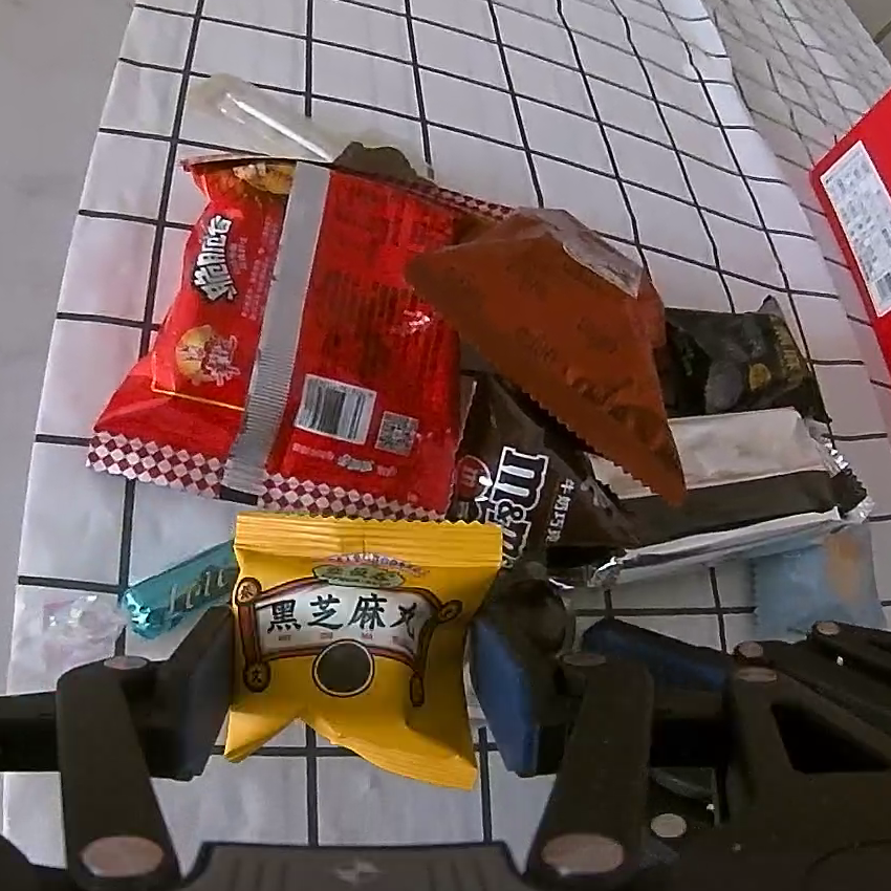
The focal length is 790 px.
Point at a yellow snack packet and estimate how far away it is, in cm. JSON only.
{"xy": [351, 651], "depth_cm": 14.1}
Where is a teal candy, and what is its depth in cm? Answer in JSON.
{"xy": [175, 589], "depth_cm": 17.7}
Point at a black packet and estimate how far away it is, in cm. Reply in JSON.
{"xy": [751, 359], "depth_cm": 25.5}
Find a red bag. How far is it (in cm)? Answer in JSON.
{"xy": [300, 325], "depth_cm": 20.0}
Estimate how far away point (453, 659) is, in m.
0.144
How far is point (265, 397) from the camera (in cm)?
19.6
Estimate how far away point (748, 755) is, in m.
0.071
